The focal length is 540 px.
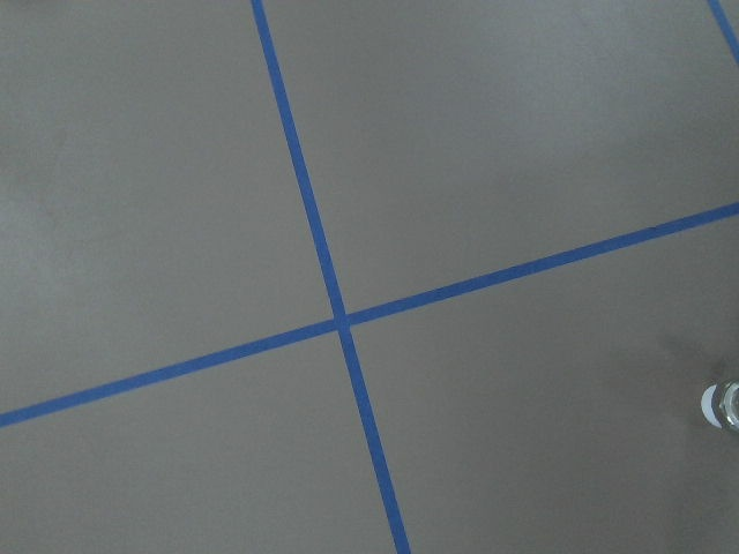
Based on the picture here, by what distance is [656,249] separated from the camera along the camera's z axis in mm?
443

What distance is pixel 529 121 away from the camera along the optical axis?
466 mm

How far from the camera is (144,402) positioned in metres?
0.423

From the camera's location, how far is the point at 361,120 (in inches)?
18.42

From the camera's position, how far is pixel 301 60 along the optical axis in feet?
1.573

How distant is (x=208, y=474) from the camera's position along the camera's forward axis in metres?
0.411

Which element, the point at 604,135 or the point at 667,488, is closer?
the point at 667,488

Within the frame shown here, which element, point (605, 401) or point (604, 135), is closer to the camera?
point (605, 401)

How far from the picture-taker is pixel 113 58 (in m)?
0.482

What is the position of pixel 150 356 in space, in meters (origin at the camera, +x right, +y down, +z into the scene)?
(-0.175, 0.062, 0.429)

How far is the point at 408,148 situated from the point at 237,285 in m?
0.186

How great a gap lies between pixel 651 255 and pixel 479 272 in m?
0.143

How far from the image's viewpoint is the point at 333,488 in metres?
0.409

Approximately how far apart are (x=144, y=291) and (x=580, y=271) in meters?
0.357

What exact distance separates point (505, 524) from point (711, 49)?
44.8cm

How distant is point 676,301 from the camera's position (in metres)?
0.434

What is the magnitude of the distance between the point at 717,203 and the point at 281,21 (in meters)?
0.413

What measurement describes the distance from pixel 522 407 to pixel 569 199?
0.586 ft

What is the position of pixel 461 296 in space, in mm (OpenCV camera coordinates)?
(75, 14, 437)

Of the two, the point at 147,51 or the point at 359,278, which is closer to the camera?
the point at 359,278

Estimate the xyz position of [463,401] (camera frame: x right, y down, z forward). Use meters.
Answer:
(0.074, 0.096, 0.420)
